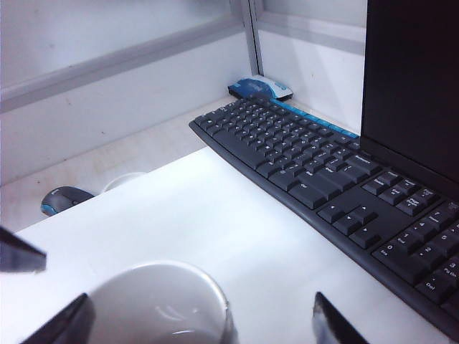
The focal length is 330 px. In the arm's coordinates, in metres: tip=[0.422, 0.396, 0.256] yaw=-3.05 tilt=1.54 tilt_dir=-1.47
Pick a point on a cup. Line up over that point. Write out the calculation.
Cup: at (160, 302)
Where the gripper would land: below the picture
Gap right in the picture ≈ -0.044 m
Gap up in the picture ≈ 0.051 m
Picture right, in the arm's axes = (cos(yaw), sin(yaw)) = (cos(-3.05), sin(-3.05)) = (-0.996, -0.091)
Picture up, in the arm's axes = (-sin(yaw), cos(yaw)) = (0.091, -0.996)
Move = gap right * picture right + gap up * picture up = -0.044 * (-0.996, -0.091) + 0.051 * (0.091, -0.996) = (0.048, -0.047) m
Target = tip + move = (0.422, 0.396) + (0.048, -0.047) = (0.470, 0.349) m
Length of the move = sqrt(0.048^2 + (-0.047)^2) = 0.067 m
Lined up before the move (within 0.02 m)? 0.067 >= 0.02, so no
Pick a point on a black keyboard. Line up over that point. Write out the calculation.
Black keyboard: at (396, 226)
Where the gripper would land: below the picture
Gap right in the picture ≈ 0.125 m
Gap up in the picture ≈ 0.151 m
Picture right, in the arm's axes = (cos(yaw), sin(yaw)) = (cos(-3.05), sin(-3.05)) = (-0.996, -0.091)
Picture up, in the arm's axes = (-sin(yaw), cos(yaw)) = (0.091, -0.996)
Move = gap right * picture right + gap up * picture up = 0.125 * (-0.996, -0.091) + 0.151 * (0.091, -0.996) = (-0.111, -0.162) m
Target = tip + move = (0.422, 0.396) + (-0.111, -0.162) = (0.311, 0.234) m
Length of the move = sqrt((-0.111)^2 + (-0.162)^2) = 0.196 m
Lined up before the move (within 0.02 m)? 0.196 >= 0.02, so no
